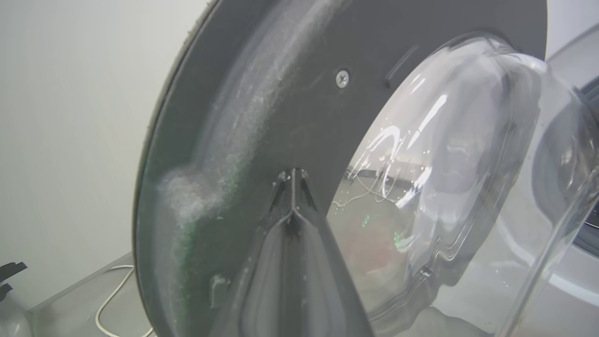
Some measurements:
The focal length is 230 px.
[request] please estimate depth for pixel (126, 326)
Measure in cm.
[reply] About 68.7 cm from the camera.
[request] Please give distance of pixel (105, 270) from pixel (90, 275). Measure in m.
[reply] approx 0.052 m
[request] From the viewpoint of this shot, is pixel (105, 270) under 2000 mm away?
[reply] yes
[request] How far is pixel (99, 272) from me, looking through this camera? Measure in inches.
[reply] Depth: 33.0 in.
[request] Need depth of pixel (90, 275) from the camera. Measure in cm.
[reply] It's about 80.8 cm away.
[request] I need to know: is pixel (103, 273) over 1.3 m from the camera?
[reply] no
